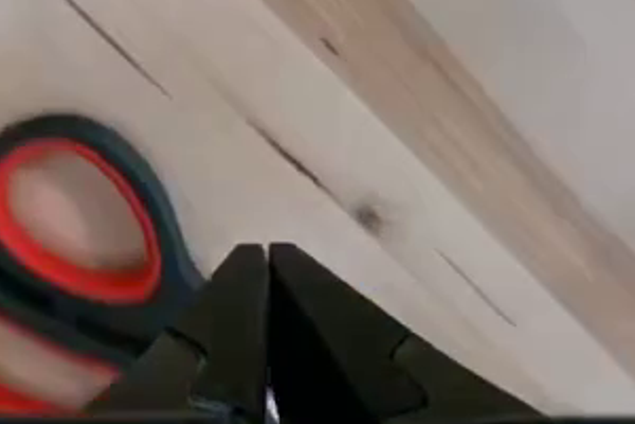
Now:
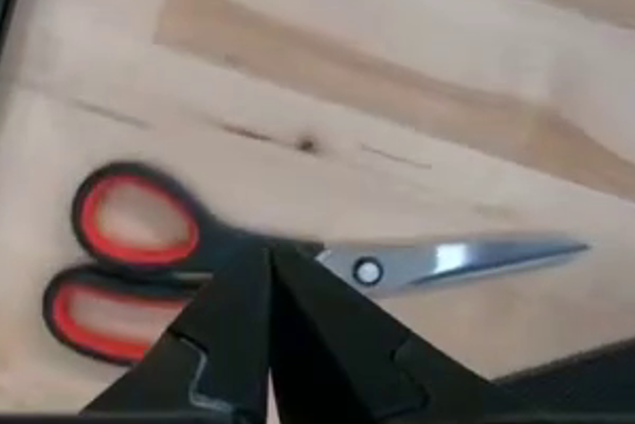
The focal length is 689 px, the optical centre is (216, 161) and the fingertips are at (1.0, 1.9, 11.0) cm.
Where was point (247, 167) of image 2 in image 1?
[267, 201]
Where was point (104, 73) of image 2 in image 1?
out of view
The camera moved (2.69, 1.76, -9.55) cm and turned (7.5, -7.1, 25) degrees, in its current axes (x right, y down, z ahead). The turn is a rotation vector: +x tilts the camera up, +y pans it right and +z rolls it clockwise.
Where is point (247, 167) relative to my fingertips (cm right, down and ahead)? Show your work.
Same point in image 1: (267, 201)
Lens distortion: small
Corrected for the turn = (267, 201) rotated by (-7.5, 7.1, -25) degrees = (385, 246)
Shift in x = 385 - 247 = 138 px
Pixels from centre = 385 - 216 = 169 px
Depth = (focal length * move right - pixels from centre * move ahead) / shift = (689 * 2.69 - 169 * (-9.55)) / 138 = (1853.41 - (-1613.95)) / 138 = 3467.36 / 138 = 25.1 cm
Right of the camera = (x - centre x) * depth / focal length = (247 - 216) * 25.1 / 689 = 1.1 cm
Down from the camera = (y - centre y) * depth / focal length = (167 - 161) * 25.1 / 689 = 0.2 cm
Offset = (right, down, depth) - fingertips = (1.1, 0.2, 25.1) - (1.0, 1.9, 11.0) = (0.1, -1.7, 14.1) cm
Would closing now pinch that exact spot? no
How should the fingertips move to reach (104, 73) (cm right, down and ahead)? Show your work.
Same point in image 1: out of view, so can't triangulate
Estimated depth: about 24.3 cm
Right of the camera = (x - centre x) * depth / focal length = (104 - 216) * 24.3 / 689 = -4.0 cm
Down from the camera = (y - centre y) * depth / focal length = (73 - 161) * 24.3 / 689 = -3.1 cm
Offset = (right, down, depth) - fingertips = (-4.0, -3.1, 24.3) - (1.0, 1.9, 11.0) = (-5.0, -5.0, 13.3) cm
Would closing now pinch that exact spot? no
